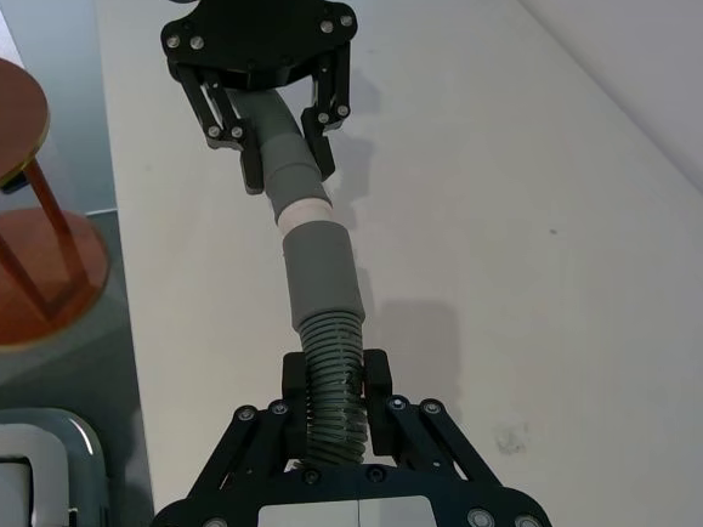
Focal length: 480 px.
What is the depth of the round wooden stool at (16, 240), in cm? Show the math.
True size ≈ 59.3 cm
Edges: (16, 66), (16, 344)
Size in the image = 344 - 66 = 278 px
Distance = focal length × true size / size in the image = 480 × 59.3 / 278 = 102.4 cm
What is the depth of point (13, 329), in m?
1.081
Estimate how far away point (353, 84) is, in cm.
44.7
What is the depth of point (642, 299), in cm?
34.0
